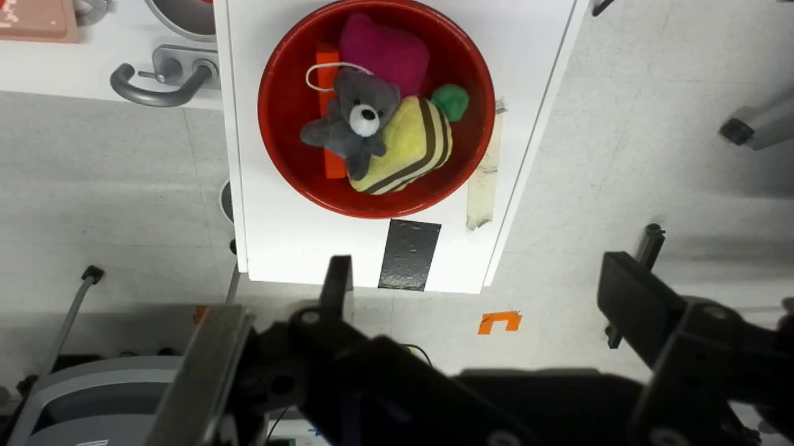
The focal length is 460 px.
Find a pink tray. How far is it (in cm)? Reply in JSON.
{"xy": [40, 20], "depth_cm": 63.2}
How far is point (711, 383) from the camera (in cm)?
8.7
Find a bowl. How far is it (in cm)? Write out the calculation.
Pixel: (288, 98)
Edge pixels: (258, 109), (494, 109)
Size in the image = 494 − 258 = 236 px
Physical size ≈ 15.5 cm
Distance = focal length × physical size ÷ size in the image = 460 × 15.5 ÷ 236 = 30.2 cm
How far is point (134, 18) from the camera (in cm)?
65.7
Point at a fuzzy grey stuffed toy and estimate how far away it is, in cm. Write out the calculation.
Pixel: (362, 106)
Edge pixels: (335, 153), (382, 80)
Size in the image = √((382 − 335)² + (153 − 80)²) = 87 px
Physical size ≈ 5.6 cm
Distance = focal length × physical size ÷ size in the image = 460 × 5.6 ÷ 87 = 29.6 cm
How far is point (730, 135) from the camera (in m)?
1.201
